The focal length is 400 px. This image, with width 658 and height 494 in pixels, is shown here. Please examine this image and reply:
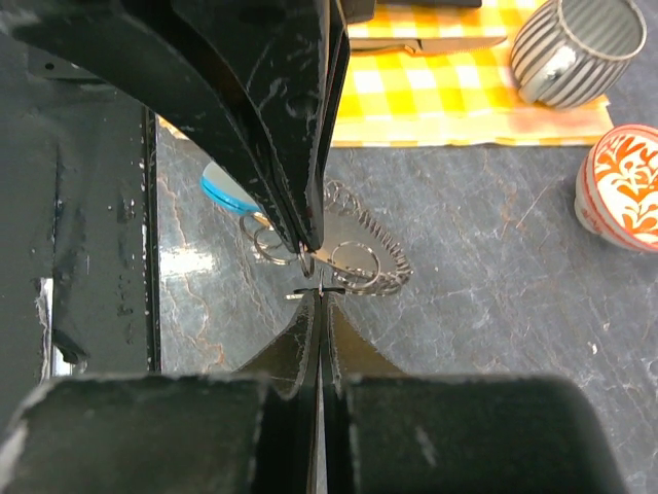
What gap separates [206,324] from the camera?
0.287 meters

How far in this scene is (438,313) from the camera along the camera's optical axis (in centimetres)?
32.4

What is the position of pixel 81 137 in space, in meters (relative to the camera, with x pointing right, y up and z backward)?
(-0.188, 0.085, -0.305)

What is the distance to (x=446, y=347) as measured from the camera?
317 mm

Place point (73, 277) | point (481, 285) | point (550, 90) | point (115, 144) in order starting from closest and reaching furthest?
point (73, 277), point (115, 144), point (481, 285), point (550, 90)

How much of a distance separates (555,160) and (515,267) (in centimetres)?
12.7

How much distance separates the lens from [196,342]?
28.3cm

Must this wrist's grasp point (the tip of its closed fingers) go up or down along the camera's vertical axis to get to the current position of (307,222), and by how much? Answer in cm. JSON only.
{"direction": "up", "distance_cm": 2.9}

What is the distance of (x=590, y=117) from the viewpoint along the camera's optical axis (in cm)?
41.0

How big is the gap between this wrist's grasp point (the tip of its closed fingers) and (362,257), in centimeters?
3.9

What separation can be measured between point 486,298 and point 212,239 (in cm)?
22.8

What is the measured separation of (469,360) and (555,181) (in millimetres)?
199

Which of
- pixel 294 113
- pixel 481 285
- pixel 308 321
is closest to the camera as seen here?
pixel 294 113

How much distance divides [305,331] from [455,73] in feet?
1.206

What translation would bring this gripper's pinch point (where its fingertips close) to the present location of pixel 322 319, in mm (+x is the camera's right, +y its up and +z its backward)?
(1, 0, 30)

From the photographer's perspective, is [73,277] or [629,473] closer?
[73,277]

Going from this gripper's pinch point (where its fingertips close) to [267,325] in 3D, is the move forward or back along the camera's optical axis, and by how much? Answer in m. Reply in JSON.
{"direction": "forward", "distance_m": 0.147}

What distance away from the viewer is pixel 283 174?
117mm

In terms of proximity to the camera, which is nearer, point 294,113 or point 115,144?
point 294,113

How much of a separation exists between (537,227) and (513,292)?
6.9 centimetres

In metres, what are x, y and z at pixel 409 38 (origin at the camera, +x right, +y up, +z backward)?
(0.081, 0.205, -0.391)

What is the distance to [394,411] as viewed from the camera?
0.107 feet

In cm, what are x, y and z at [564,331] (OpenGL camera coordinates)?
(20.4, -7.2, -34.2)

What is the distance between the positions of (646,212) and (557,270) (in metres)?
0.104

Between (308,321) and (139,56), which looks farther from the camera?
(308,321)

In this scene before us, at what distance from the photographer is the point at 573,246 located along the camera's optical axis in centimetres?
36.8

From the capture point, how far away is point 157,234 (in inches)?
11.76
